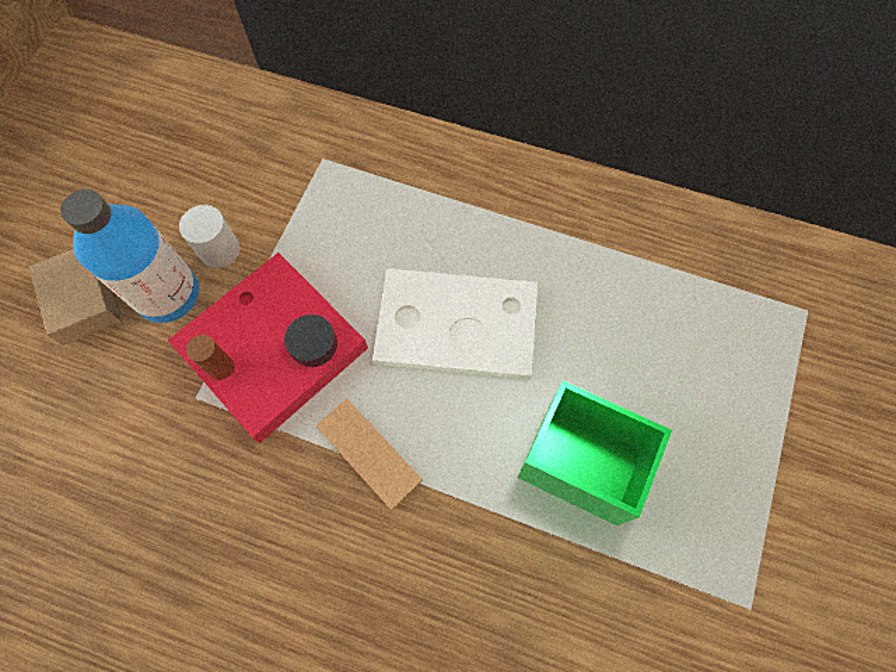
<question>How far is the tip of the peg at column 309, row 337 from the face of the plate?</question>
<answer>1.7 centimetres</answer>
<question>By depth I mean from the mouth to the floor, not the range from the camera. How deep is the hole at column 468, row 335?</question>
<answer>0.4 centimetres</answer>
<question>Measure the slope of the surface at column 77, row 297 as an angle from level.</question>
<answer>0°</answer>
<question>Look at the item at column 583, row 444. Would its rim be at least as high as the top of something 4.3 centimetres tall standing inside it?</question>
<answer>yes</answer>
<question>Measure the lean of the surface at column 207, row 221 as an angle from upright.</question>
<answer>90°</answer>
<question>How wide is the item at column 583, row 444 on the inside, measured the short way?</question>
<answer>6.1 centimetres</answer>
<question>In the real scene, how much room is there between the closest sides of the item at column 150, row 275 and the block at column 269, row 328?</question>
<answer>2.4 centimetres</answer>
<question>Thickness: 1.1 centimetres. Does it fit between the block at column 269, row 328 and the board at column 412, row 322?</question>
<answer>no</answer>
